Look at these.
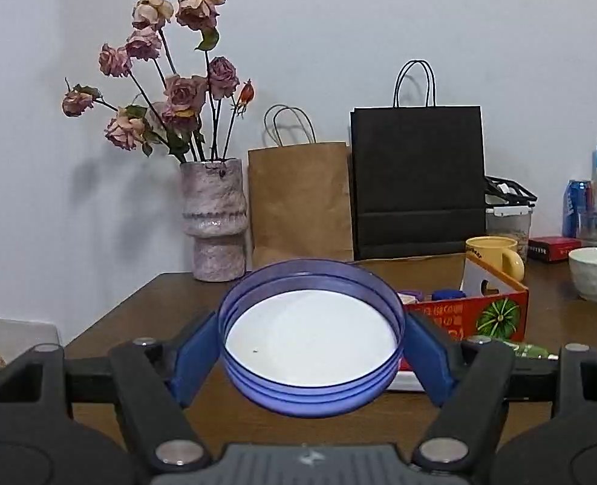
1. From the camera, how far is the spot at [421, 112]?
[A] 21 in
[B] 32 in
[B]
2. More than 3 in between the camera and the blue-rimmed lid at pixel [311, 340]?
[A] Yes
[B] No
[A]
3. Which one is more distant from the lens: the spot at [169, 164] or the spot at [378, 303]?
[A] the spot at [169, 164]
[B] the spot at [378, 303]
[A]
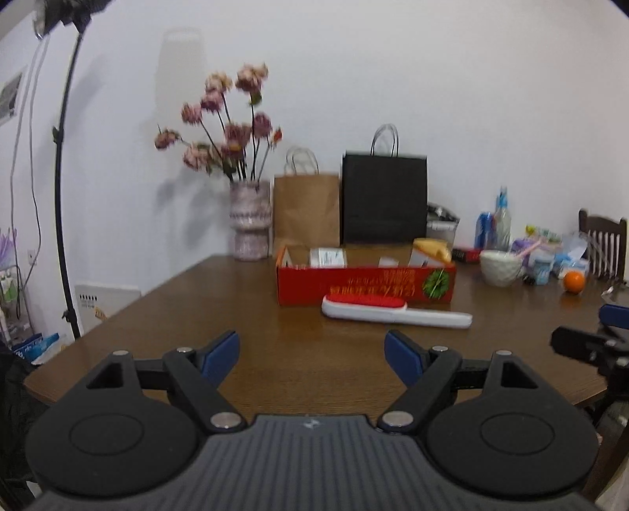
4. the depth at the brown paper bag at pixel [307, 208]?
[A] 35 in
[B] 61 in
[A]
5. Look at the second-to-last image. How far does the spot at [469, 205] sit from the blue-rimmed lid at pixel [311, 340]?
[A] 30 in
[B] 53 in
[A]
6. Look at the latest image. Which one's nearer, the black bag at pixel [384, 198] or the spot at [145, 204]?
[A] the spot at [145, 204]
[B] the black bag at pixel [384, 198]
[B]
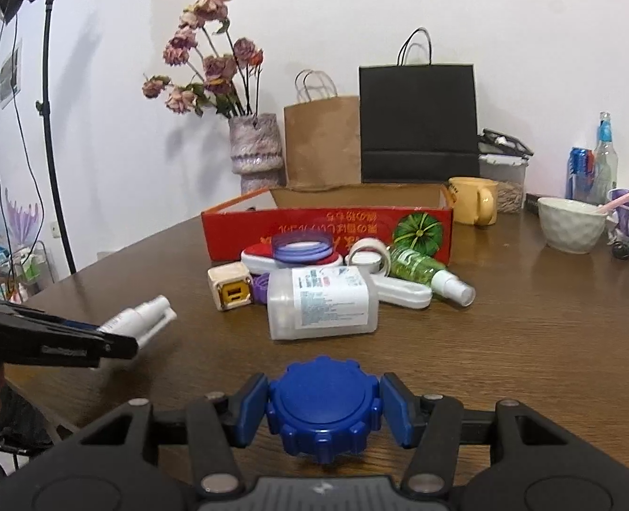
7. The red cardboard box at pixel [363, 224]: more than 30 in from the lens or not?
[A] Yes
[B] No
[B]
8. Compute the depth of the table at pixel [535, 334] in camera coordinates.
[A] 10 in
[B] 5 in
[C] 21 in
[A]
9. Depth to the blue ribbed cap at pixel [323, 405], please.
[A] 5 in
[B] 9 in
[A]
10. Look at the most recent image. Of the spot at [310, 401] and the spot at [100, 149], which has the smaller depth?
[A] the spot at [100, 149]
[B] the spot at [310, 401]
[B]
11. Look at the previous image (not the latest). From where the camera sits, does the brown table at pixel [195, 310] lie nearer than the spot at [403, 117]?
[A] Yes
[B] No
[A]
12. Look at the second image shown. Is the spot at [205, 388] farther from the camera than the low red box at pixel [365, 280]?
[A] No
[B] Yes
[A]
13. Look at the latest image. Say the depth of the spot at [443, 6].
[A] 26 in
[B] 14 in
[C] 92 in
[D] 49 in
[A]
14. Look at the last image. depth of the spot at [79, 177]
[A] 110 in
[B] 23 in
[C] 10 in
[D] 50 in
[D]
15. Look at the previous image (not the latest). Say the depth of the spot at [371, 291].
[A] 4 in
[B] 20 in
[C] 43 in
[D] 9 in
[B]
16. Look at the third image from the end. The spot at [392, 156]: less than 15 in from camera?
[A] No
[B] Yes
[A]
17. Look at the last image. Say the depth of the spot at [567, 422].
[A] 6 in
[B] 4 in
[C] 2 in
[A]
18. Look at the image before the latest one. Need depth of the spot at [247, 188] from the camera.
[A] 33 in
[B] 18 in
[A]
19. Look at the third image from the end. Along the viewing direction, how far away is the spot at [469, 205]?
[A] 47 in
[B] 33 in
[B]
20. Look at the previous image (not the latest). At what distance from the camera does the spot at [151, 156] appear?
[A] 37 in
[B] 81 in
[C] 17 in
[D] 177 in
[A]
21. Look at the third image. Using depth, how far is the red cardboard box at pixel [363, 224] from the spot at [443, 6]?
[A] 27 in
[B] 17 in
[A]
